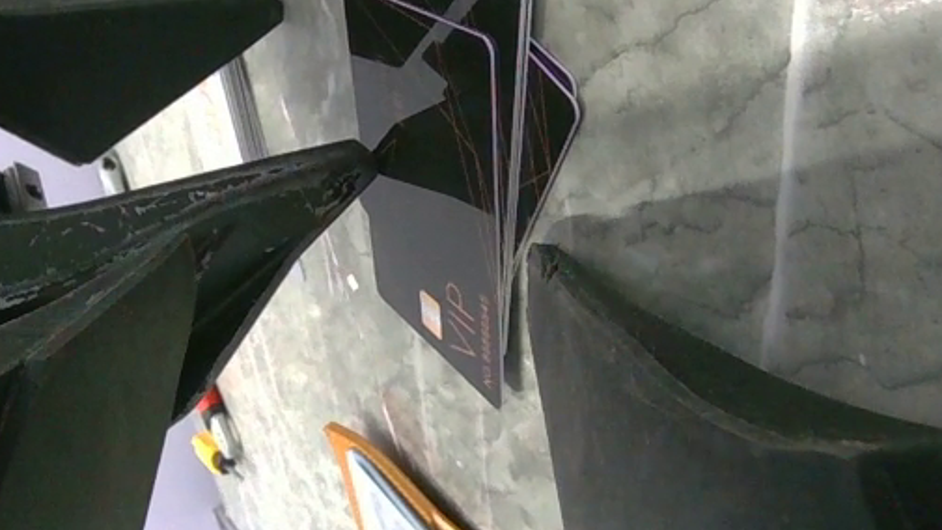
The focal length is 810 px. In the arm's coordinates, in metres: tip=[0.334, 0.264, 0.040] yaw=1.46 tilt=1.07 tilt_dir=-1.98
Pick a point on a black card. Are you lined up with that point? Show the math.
Black card: pixel (422, 58)
Spot straight below the gripper: (478, 212)
Gap right in the picture ≈ -0.022 m
Gap up in the picture ≈ 0.024 m
Picture right, in the arm's axes = (cos(yaw), sin(yaw)) = (cos(1.46), sin(1.46)) = (0.111, 0.994)
Picture up, in the arm's axes = (-sin(yaw), cos(yaw)) = (-0.994, 0.111)
Move = gap right · picture right + gap up · picture up = -0.022 · (0.111, 0.994) + 0.024 · (-0.994, 0.111) = (-0.026, -0.019) m
Goal = tip + move = (0.334, 0.264) + (-0.026, -0.019) = (0.308, 0.245) m
Distance to move = √((-0.026)² + (-0.019)²) = 0.032 m
Lined up (within 0.02 m)? 0.032 ≥ 0.02, so no
